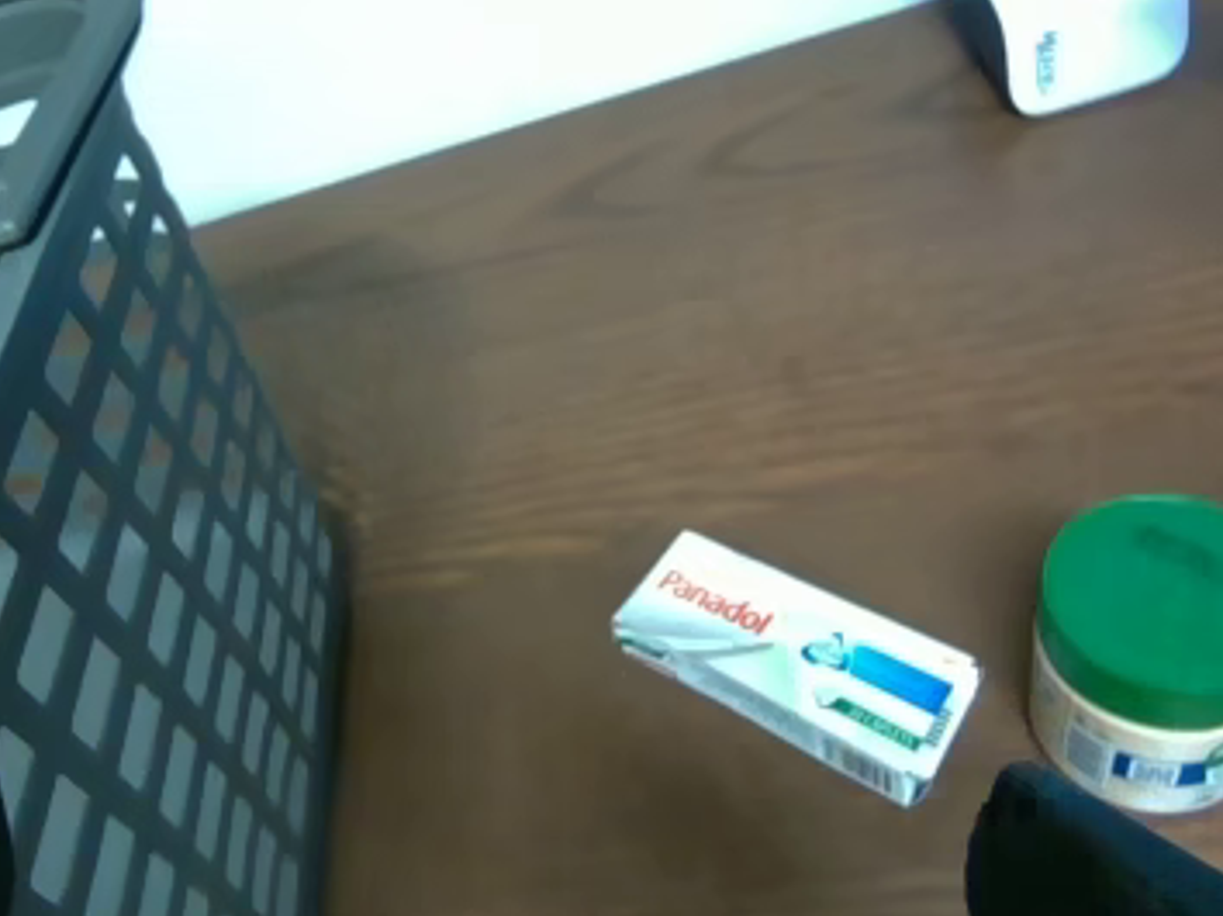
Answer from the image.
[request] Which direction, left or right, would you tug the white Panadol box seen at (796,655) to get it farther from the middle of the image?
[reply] Right
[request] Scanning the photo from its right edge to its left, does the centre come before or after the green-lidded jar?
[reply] After
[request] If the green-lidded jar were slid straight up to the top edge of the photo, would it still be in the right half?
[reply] Yes
